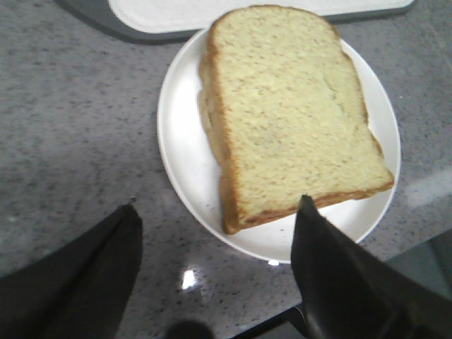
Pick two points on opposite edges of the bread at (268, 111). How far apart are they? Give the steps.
Actual size ~ 11.4 cm
Opposite edges: (205, 129), (361, 87)
Size in pixels = sqrt((361 - 205)**2 + (129 - 87)**2) = 162 px
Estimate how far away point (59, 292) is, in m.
0.067
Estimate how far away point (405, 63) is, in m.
0.324
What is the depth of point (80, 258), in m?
0.078
